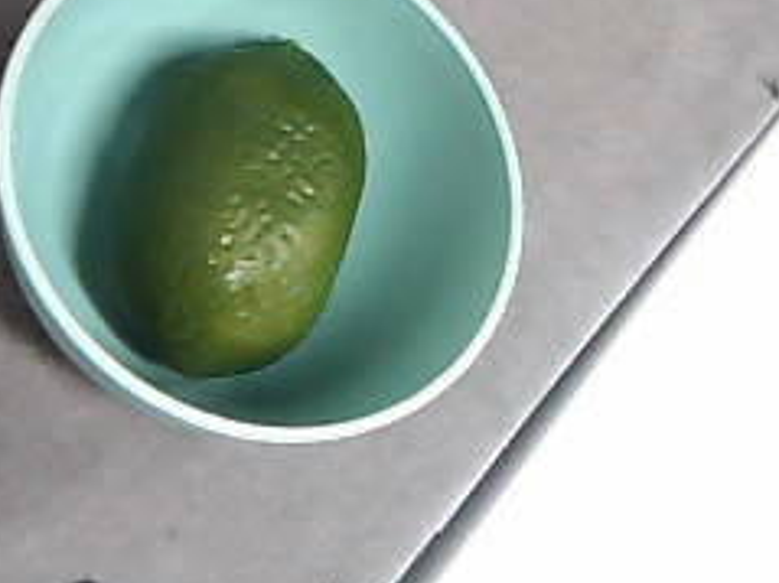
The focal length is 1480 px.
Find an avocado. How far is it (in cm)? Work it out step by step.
Position in the image: (242, 200)
Endpoints: (199, 375), (282, 44)
Size in the image = sqrt((282 - 199)^2 + (375 - 44)^2) = 341 px
True size: about 8.0 cm
Depth = focal length * true size / size in the image = 1480 * 8.0 / 341 = 34.7 cm
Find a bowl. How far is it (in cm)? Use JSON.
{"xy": [477, 180], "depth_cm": 35.5}
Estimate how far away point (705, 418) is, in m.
0.423
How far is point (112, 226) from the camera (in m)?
0.350
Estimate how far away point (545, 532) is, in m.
0.390
